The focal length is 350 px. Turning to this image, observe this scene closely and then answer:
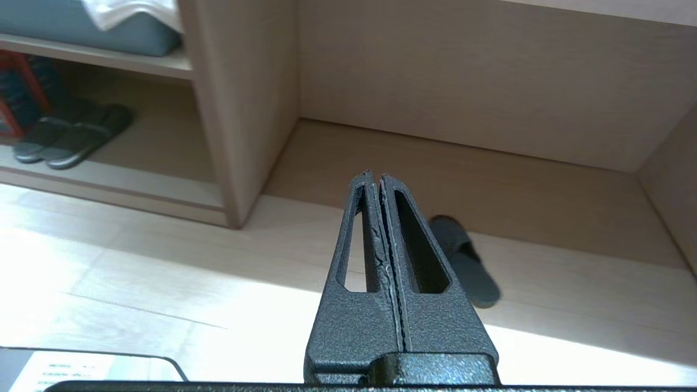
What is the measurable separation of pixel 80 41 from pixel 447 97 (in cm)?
93.1

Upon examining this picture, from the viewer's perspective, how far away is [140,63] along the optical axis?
620 millimetres

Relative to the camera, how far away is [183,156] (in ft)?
3.213

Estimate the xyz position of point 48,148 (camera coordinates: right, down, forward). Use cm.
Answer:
(-79.5, -12.4, 91.4)

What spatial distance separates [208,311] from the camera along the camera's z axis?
0.753 metres

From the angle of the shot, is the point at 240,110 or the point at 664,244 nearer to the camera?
the point at 240,110

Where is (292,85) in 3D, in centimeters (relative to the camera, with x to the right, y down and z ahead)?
(-18.0, -34.6, 109.9)

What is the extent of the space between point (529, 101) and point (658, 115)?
36.4cm

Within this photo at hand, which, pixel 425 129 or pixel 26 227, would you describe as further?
pixel 425 129

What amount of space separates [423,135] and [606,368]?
0.810m

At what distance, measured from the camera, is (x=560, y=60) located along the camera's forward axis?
38.02 inches

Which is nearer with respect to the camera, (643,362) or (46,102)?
(643,362)

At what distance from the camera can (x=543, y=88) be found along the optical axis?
1028 millimetres

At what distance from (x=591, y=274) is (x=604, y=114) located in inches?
19.52

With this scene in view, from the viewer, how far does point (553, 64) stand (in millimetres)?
976

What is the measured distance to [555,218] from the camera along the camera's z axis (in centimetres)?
101.1

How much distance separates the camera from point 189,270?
32.19 inches

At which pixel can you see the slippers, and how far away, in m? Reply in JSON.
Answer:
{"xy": [68, 135], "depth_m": 0.951}
